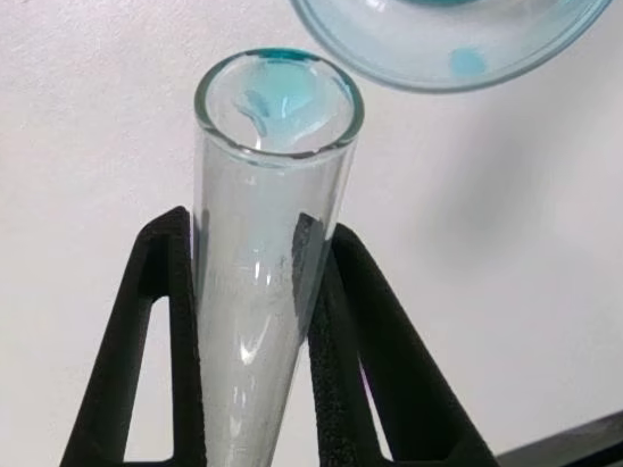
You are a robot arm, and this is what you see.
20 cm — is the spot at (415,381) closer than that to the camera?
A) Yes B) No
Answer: A)
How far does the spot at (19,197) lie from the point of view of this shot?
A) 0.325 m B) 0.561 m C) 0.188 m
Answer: A)
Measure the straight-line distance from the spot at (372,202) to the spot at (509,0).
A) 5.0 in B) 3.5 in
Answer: B)
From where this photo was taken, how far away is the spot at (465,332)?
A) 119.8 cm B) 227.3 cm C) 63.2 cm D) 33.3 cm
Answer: D)
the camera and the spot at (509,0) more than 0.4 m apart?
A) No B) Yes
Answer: A)
